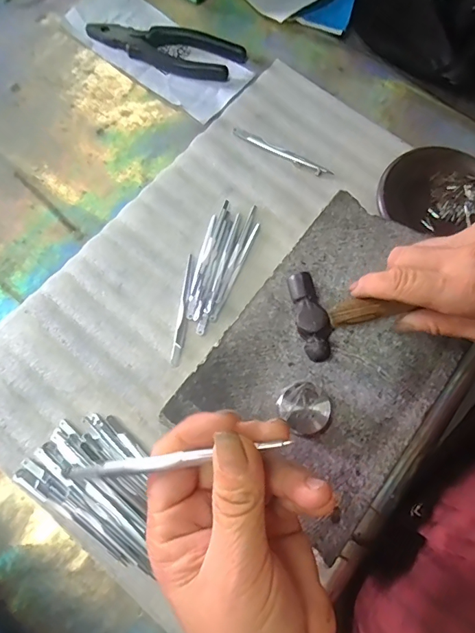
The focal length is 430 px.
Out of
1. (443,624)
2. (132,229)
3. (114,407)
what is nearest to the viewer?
(443,624)

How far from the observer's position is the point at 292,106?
0.443 metres

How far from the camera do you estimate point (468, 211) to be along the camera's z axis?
0.403 metres

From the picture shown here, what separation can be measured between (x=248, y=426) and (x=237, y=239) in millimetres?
239

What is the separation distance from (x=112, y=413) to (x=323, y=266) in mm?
208

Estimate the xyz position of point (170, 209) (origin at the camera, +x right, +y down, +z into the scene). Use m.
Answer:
(-0.063, -0.102, 0.405)

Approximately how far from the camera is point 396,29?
452 millimetres

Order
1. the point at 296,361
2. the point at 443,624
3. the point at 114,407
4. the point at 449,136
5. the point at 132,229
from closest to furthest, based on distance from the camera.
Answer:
the point at 443,624
the point at 296,361
the point at 114,407
the point at 132,229
the point at 449,136

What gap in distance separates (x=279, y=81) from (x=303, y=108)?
40 millimetres

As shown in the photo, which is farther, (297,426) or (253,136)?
(253,136)

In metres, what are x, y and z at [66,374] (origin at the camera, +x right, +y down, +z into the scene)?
(-0.143, 0.049, 0.359)

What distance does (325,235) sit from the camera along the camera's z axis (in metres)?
0.341

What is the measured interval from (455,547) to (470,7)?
49.0 cm

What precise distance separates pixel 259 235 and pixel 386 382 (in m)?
0.178

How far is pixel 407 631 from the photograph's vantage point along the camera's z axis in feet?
0.800

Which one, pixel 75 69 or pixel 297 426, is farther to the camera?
pixel 75 69

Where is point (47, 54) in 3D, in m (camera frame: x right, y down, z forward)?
(-0.205, -0.281, 0.459)

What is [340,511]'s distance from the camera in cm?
28.5

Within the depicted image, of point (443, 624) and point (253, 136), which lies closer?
point (443, 624)

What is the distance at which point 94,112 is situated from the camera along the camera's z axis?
441 mm

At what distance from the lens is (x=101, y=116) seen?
0.440 metres

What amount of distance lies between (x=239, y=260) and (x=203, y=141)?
13.6 centimetres

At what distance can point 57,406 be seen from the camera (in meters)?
0.352
